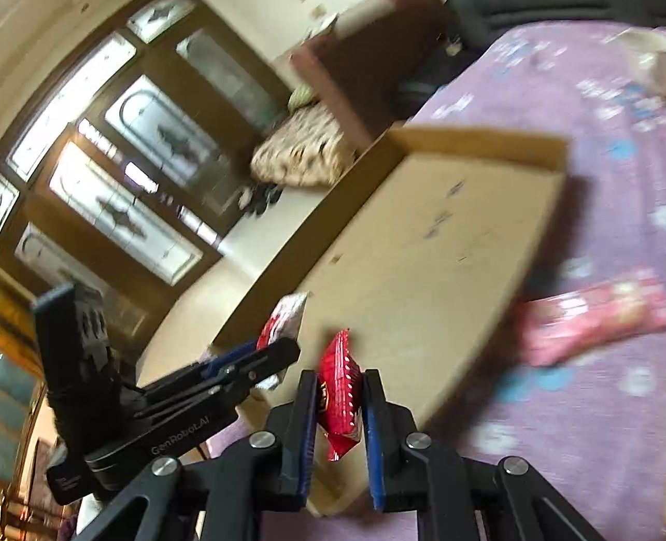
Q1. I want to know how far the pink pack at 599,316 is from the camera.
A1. 11.7 centimetres

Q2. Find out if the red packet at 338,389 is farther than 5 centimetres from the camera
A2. yes

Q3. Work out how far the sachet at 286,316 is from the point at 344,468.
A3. 10.8 centimetres

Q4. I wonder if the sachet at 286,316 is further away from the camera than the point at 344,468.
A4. yes

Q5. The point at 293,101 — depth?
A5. 243.4 centimetres

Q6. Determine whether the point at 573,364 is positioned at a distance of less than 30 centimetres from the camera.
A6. yes

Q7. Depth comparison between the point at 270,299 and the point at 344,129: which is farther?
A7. the point at 344,129

